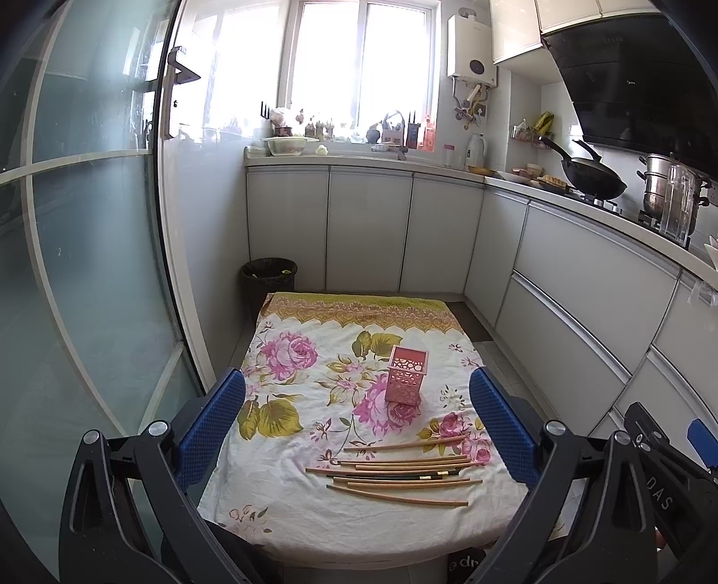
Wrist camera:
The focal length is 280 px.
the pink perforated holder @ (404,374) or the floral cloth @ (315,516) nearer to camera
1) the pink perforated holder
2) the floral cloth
2)
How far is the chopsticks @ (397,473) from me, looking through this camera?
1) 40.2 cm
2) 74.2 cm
1)
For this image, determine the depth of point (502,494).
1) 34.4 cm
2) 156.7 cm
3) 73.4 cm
1)
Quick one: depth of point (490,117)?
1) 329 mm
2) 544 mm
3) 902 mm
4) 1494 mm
4)
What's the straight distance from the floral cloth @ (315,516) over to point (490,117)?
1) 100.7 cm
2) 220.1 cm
2)
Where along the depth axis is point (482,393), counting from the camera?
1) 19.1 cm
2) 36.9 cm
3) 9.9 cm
3)
